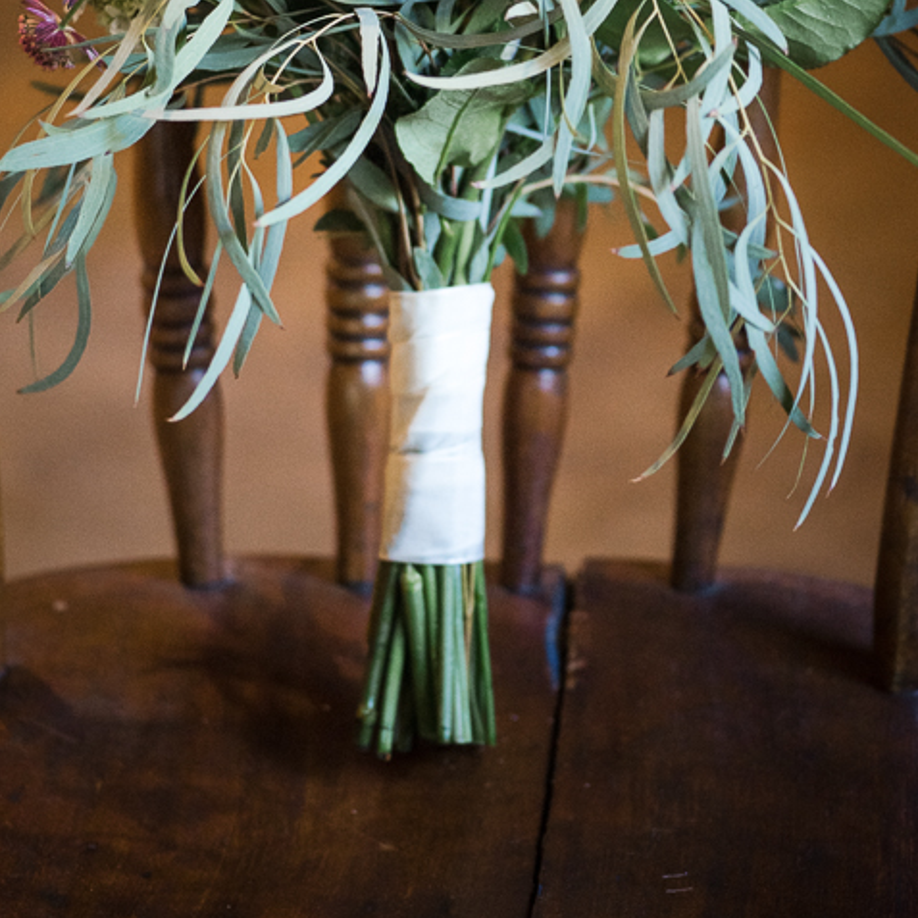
Need depth of the white satin ribbon from the camera.
I'd say 0.736 m.
Depth to the chair spindle at [160, 187], please.
Its depth is about 0.801 m.
Camera distance of the turned wooden spindle at [713, 430]?
0.817 m or so.
The bundle of stems closer than 0.37 m to the lens? (yes/no)
No.
What is the Euclidean distance between the white satin ribbon at [435, 426] and the chair spindle at [160, 187]?
About 0.146 m apart.
Not the pixel distance, the real one: how far is the turned wooden spindle at [713, 430] from point [95, 672]?
It comes to 0.247 m.
The bundle of stems at [428, 659] and point [353, 722]: distance?
Just about 0.043 m.
